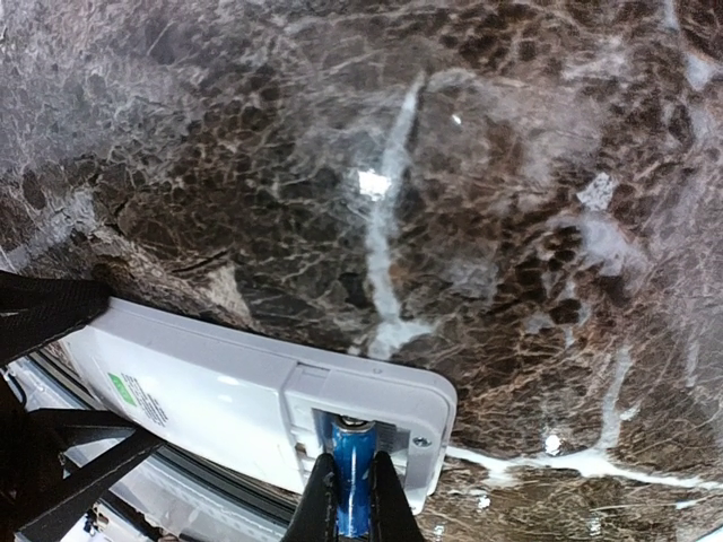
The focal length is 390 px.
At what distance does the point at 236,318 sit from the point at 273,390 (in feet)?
0.075

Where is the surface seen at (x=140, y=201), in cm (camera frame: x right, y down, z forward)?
(-5.0, -1.7, 8.2)

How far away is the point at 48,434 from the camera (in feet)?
0.403

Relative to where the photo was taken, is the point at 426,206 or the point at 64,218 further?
the point at 64,218

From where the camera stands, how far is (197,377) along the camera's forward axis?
0.086 meters

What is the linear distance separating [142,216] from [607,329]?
10.4 cm

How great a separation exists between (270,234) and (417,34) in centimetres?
4.5

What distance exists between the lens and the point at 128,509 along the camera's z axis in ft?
1.911

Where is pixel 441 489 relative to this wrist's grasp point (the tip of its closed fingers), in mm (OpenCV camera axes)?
(29, 19, 17)

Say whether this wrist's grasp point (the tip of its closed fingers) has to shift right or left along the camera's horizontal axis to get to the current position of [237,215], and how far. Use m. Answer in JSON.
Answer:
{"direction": "left", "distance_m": 0.023}

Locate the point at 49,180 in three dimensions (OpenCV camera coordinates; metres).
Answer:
(-0.092, -0.028, 0.091)

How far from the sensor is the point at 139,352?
0.091 meters

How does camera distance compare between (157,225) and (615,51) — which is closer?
(615,51)

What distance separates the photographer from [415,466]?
0.082 m

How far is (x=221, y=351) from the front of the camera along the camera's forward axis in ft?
0.287

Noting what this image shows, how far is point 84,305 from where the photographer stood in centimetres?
9.6

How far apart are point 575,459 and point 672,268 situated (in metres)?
0.060

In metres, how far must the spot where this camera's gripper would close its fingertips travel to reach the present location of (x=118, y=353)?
0.073

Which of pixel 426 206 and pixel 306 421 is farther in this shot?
pixel 306 421

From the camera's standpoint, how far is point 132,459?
11.8 cm

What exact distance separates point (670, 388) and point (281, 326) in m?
0.090

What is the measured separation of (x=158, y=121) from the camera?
6.7cm

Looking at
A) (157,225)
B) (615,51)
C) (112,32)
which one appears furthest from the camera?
(157,225)

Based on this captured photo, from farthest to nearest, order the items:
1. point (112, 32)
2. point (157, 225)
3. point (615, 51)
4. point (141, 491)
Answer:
point (141, 491) > point (157, 225) > point (112, 32) > point (615, 51)

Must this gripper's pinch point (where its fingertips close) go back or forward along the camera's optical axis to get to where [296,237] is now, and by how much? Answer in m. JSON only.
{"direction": "back", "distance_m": 0.021}

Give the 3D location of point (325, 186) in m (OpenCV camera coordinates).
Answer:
(-0.004, -0.014, 0.064)

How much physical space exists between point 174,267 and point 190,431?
5.3 centimetres
